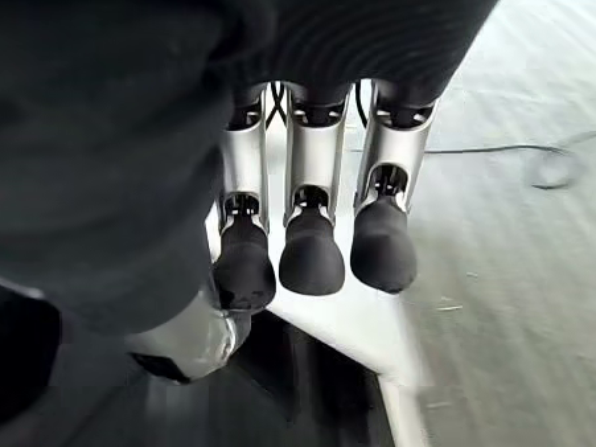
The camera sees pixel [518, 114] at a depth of 877 mm.
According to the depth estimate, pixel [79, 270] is 61 mm from the camera.
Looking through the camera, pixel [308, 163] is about 136 mm away.
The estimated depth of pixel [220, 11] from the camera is 55 mm.
